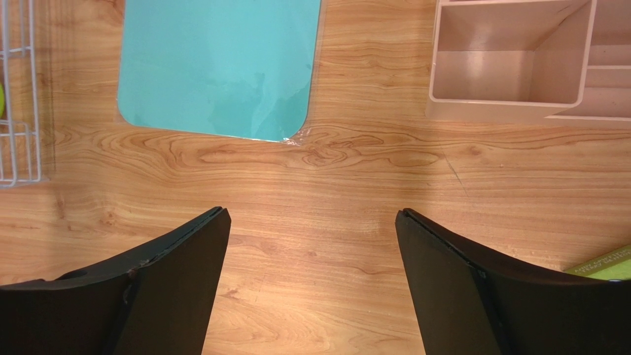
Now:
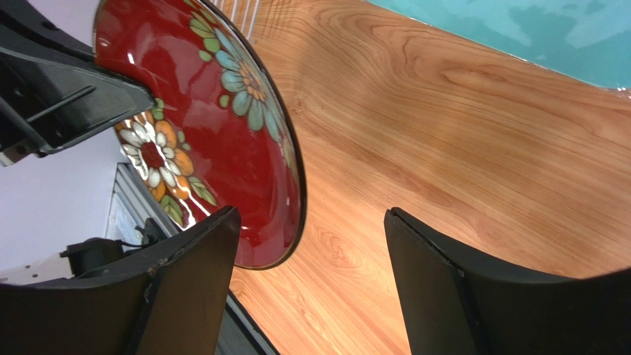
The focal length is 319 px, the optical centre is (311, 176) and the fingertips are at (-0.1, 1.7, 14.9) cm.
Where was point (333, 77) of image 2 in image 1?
[129, 185]
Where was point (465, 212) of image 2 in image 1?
[251, 242]
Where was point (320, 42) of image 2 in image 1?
[109, 163]
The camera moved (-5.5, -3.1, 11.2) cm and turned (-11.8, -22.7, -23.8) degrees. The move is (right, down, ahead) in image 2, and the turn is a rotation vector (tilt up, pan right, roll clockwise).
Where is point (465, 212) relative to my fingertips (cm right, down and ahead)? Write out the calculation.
Match in image 1: (251, 242)
Lens distortion: small
Corrected for the turn = (251, 242) rotated by (11.8, 22.7, 23.8) degrees = (368, 173)
Parallax in x = 368 - 465 = -97 px
Pixels from centre = 368 - 311 = 57 px
Depth = (focal length * move right - pixels from centre * move ahead) / parallax = (319 * (-5.5) - 57 * 11.2) / (-97) = (-1754.5 - 638.4) / (-97) = -2392.9 / (-97) = 24.7 cm
Right of the camera = (x - centre x) * depth / focal length = (465 - 311) * 24.7 / 319 = 11.9 cm
Down from the camera = (y - centre y) * depth / focal length = (212 - 176) * 24.7 / 319 = 2.8 cm
From the fingertips = (right, down, depth) - fingertips = (11.9, 2.8, 24.7) - (-0.1, 1.7, 14.9) = (12.0, 1.1, 9.8) cm
Would the fingertips close on that exact spot? no
